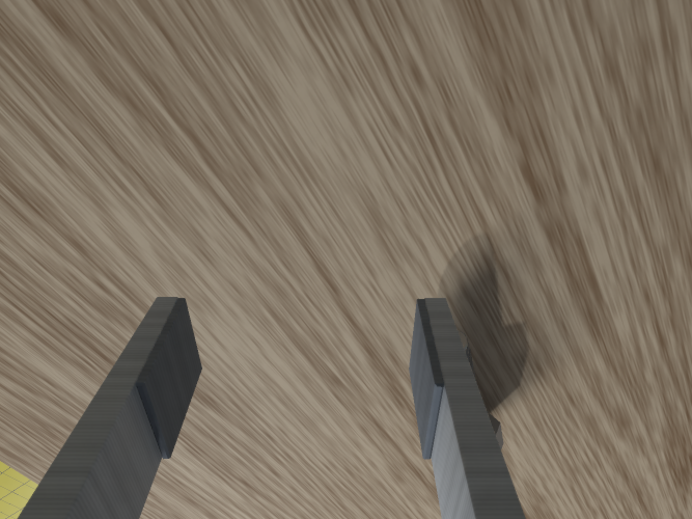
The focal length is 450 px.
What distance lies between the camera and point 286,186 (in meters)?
0.15

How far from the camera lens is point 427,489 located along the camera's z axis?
0.782ft

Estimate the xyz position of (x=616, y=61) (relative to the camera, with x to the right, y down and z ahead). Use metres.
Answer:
(0.075, -0.055, 0.126)

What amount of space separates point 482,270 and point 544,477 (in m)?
0.14

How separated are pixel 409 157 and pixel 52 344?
0.16 m

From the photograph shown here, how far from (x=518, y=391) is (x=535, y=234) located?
79 millimetres

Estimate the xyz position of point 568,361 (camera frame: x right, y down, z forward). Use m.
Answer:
(0.092, 0.042, 0.187)

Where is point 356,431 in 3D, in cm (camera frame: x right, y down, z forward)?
(0.5, 8.2, 21.4)

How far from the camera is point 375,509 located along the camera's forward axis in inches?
9.83

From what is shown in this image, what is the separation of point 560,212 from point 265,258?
0.337 feet

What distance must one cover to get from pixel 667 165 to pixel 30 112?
7.72 inches

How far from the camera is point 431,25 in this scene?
123 mm

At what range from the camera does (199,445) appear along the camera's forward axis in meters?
0.22

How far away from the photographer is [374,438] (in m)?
0.22

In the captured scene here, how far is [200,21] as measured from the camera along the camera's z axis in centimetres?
12.4

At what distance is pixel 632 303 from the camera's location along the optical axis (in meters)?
0.17

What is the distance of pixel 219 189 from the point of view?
15.0 cm

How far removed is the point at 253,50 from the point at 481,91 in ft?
0.22
